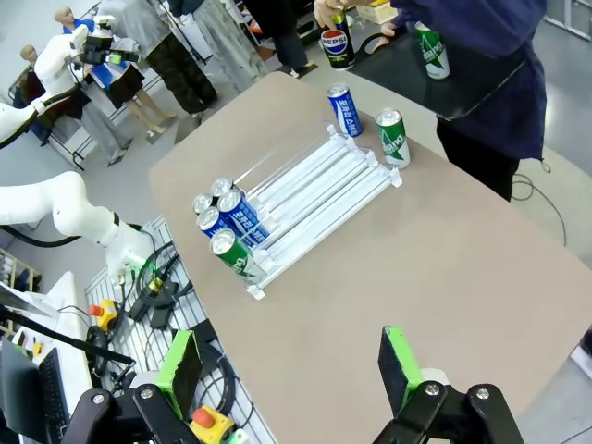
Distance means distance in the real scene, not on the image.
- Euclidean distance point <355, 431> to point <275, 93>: 963 millimetres
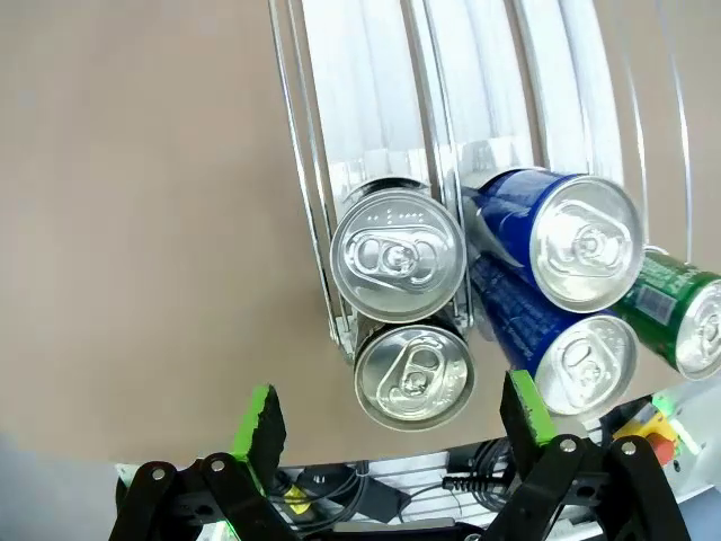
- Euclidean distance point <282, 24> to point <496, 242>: 208 millimetres
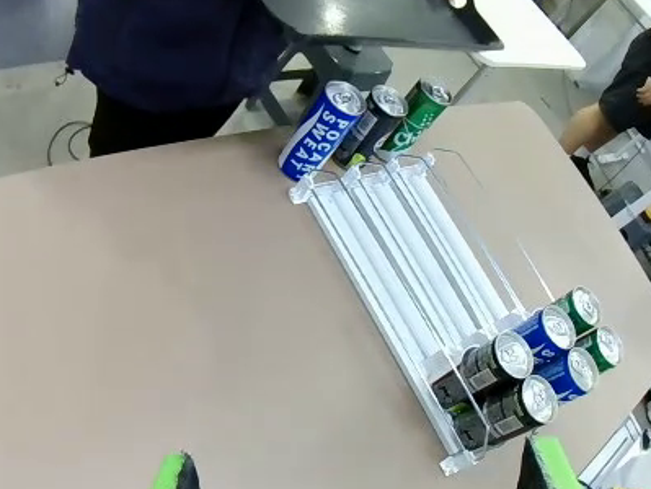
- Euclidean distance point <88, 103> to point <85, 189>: 1354 millimetres
